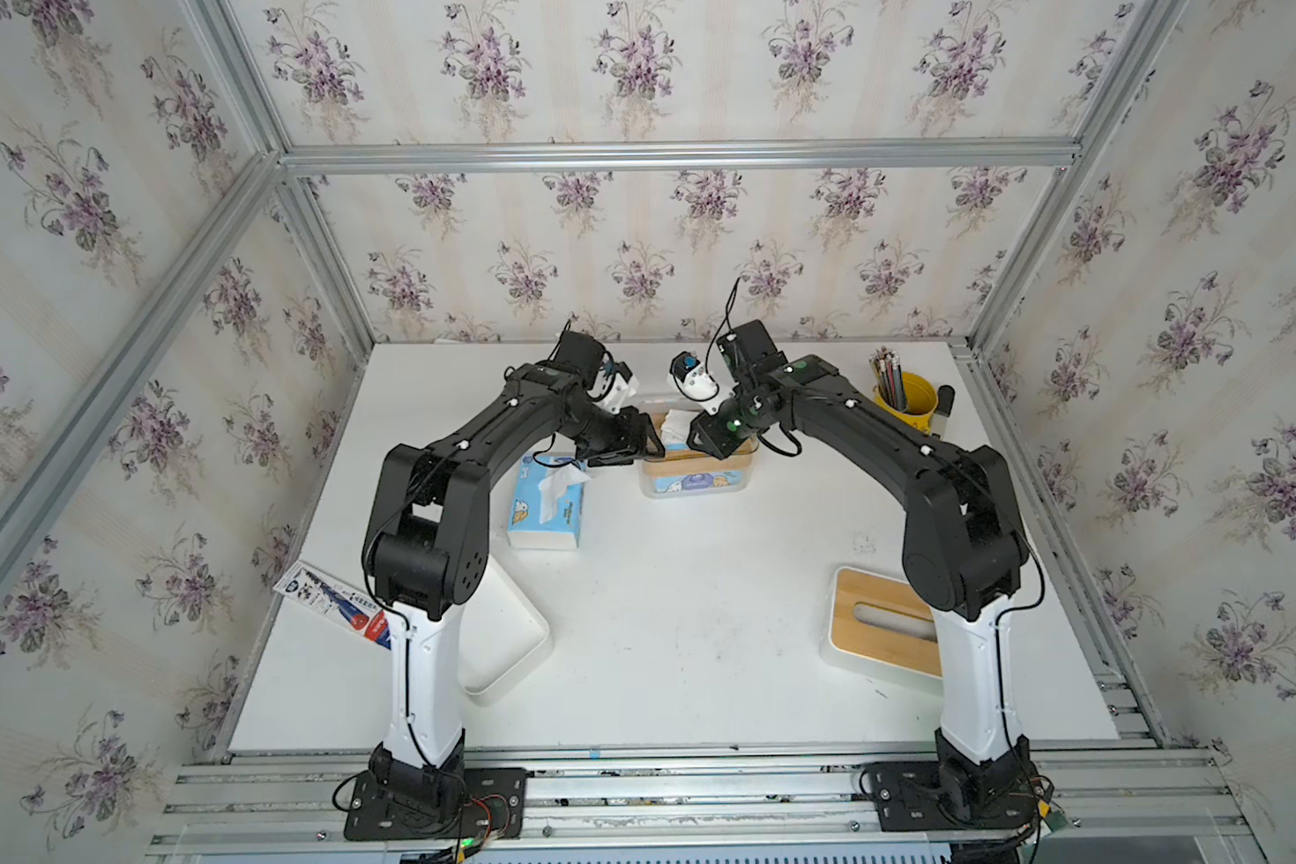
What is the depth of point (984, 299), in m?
1.21
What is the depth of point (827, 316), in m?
1.24
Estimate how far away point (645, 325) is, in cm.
124.7
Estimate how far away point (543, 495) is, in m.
0.94
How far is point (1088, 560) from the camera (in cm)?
100.3
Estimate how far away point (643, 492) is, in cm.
102.5
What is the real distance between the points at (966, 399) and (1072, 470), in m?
0.20
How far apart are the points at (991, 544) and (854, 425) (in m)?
0.16
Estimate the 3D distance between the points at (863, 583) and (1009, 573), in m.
0.31
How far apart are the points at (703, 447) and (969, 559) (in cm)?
42.7
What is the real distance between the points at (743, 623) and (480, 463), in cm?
49.0
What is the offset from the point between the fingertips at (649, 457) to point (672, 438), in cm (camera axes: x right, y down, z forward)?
3.5, -2.5, 3.8
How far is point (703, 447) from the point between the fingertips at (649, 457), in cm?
8.9
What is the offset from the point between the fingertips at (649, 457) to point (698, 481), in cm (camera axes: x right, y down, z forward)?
7.6, 4.1, 3.1
